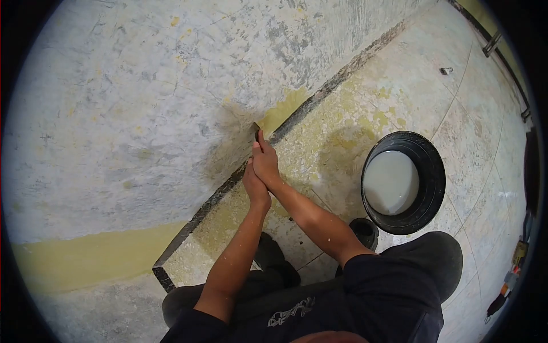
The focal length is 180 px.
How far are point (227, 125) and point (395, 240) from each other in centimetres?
66.4

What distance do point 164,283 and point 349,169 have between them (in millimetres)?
1256

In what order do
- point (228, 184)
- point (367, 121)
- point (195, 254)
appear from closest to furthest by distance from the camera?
point (367, 121)
point (228, 184)
point (195, 254)

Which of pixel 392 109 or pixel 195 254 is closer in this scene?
pixel 392 109

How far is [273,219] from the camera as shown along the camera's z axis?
0.65 m

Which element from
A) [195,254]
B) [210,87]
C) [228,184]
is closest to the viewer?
[210,87]

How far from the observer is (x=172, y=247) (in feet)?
2.61

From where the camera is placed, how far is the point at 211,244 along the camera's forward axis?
29.72 inches

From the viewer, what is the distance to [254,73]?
1.006ft

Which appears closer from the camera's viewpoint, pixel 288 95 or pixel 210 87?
pixel 210 87

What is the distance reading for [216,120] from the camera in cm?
34.9

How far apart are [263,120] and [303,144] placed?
21.1 centimetres

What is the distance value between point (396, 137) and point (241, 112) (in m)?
0.38

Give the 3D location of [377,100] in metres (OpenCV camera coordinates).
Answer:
(0.404, -0.270, 0.532)

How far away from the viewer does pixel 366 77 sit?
0.55 meters

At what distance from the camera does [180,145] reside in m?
0.33

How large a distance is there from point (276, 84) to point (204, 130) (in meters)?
0.20

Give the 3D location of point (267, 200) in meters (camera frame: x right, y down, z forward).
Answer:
(-0.007, 0.067, 0.414)

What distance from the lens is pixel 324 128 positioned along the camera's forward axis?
60.1 cm

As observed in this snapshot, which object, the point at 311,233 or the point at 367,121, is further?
the point at 367,121

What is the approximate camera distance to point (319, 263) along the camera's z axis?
1.900ft

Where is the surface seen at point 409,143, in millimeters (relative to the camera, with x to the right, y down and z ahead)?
(360, -74, 342)

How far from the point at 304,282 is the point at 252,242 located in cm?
38.7
